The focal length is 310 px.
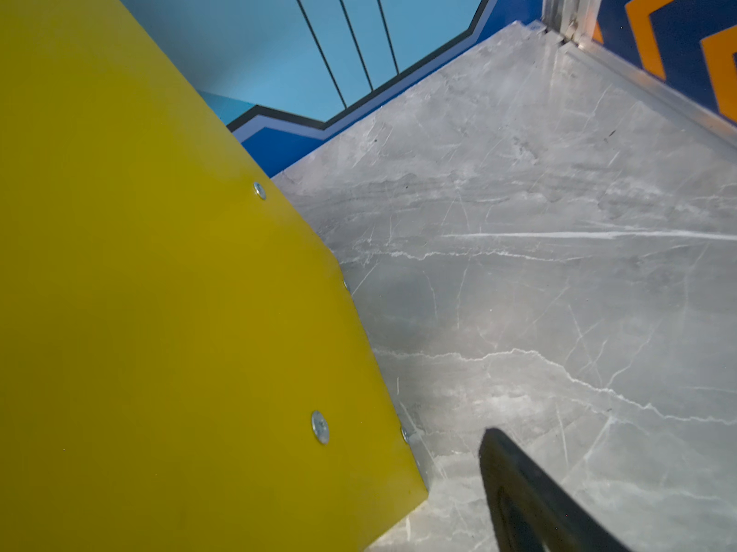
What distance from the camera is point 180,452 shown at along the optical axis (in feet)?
0.199

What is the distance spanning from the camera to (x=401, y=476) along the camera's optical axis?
7.06 inches

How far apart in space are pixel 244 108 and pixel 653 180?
0.386m

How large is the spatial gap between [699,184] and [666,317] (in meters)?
0.099

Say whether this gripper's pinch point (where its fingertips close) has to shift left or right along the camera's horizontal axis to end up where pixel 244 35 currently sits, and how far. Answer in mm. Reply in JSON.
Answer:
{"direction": "left", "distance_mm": 115}

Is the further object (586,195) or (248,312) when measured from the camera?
(586,195)

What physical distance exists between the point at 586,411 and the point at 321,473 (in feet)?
0.596

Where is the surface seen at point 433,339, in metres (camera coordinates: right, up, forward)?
(0.050, -0.047, 0.251)

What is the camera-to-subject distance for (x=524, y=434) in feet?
0.687

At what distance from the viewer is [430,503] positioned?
0.692ft

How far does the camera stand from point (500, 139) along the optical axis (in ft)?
1.001

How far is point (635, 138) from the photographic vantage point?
26.1 cm

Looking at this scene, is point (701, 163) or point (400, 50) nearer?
point (701, 163)

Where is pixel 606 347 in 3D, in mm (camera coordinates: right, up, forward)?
(154, -43, 214)

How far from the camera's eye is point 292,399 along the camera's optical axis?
0.354 feet

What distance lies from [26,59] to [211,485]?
0.340 ft

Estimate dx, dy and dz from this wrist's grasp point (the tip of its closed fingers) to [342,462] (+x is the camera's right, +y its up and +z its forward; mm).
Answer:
(-3, -19, 25)

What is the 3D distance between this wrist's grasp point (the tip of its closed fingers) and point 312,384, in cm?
3.6

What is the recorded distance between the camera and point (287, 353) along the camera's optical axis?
0.120 m

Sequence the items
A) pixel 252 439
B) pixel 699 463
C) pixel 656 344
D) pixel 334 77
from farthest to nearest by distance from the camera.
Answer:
1. pixel 334 77
2. pixel 656 344
3. pixel 699 463
4. pixel 252 439

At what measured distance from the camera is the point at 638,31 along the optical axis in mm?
324

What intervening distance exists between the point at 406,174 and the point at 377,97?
12.7cm

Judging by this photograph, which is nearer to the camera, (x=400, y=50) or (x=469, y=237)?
(x=469, y=237)

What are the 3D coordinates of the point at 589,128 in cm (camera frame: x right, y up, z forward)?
(19.0, 12.0, 27.8)

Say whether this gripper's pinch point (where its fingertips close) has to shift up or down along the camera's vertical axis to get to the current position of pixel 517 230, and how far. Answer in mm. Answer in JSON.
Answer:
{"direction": "up", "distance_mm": 84}

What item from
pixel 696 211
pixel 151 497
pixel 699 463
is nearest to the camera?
pixel 151 497

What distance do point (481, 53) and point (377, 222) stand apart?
229mm
